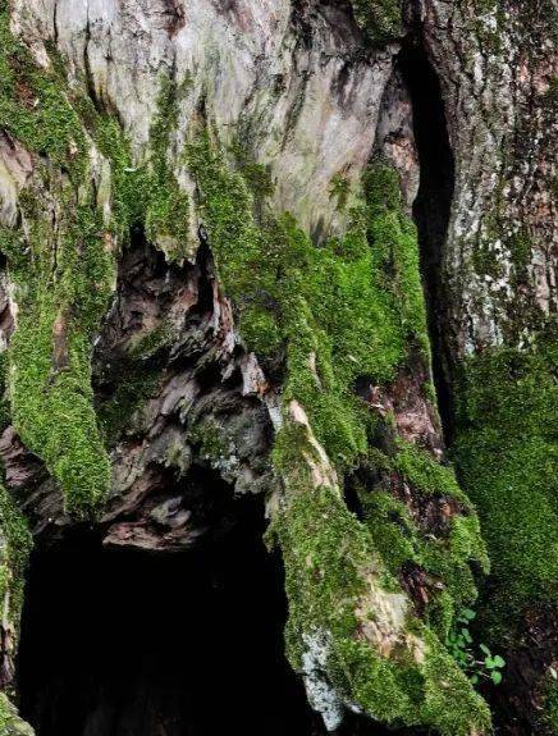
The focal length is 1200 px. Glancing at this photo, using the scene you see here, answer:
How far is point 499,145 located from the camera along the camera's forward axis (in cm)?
303

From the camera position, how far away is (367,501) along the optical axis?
2591 millimetres

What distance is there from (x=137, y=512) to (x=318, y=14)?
4.11 ft

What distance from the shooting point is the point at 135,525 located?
275 centimetres

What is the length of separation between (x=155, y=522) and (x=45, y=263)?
0.63m

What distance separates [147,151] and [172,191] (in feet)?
0.40

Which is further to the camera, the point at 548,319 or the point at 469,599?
the point at 548,319

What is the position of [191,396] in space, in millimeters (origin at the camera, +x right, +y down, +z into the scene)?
(-194, 59, 2690)

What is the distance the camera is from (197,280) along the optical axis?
269cm

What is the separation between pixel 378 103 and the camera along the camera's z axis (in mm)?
2951

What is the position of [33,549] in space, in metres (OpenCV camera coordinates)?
(-0.55, 0.40, 2.76)

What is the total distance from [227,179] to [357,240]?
367 mm

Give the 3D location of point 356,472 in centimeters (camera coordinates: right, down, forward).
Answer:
(16, 21, 262)

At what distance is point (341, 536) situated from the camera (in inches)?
95.5

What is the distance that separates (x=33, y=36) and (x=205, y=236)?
2.19ft

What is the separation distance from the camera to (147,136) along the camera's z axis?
2743 millimetres

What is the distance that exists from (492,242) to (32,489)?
50.2 inches

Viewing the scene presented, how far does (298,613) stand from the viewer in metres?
2.40

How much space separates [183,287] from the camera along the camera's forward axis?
2702 millimetres
